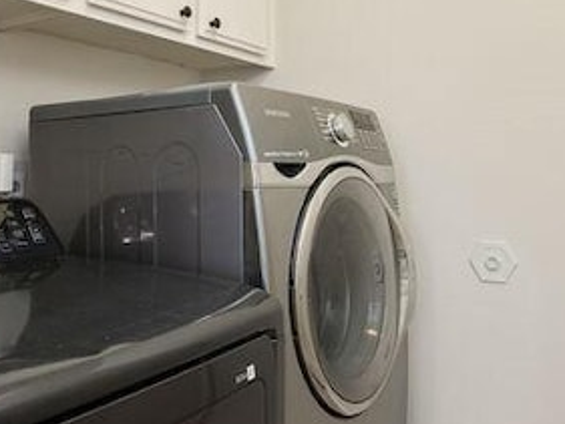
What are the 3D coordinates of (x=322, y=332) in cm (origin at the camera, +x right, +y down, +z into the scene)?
(9, 27, 142)

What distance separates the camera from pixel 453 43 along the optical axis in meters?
1.83

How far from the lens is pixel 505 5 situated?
5.74 feet

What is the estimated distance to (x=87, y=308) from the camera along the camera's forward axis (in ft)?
2.97

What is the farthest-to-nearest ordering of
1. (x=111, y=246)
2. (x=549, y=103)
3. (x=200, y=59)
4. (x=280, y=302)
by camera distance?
(x=200, y=59) > (x=549, y=103) > (x=111, y=246) > (x=280, y=302)

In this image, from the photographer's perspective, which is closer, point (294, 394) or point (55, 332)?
point (55, 332)

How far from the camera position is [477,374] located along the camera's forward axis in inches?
72.6

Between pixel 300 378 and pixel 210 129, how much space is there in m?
0.53

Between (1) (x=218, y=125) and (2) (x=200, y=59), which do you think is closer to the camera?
(1) (x=218, y=125)

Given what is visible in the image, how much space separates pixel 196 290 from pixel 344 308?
1.90 feet

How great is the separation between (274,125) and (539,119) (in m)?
0.86

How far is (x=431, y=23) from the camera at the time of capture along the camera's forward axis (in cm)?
187

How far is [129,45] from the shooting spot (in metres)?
1.82

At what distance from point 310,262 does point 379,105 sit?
32.5 inches

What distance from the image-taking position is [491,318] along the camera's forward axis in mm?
1814

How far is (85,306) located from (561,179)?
1.33 m

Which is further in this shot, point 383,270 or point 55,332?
point 383,270

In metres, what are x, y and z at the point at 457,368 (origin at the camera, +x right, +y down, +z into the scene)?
(0.51, 0.46, 1.87)

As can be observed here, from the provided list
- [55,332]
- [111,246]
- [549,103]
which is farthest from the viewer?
[549,103]

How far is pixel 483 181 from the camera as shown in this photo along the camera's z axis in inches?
71.2

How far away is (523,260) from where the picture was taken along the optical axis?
176cm

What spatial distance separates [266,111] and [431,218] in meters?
0.83

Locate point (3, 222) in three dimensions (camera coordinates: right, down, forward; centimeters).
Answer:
(-61, 2, 132)
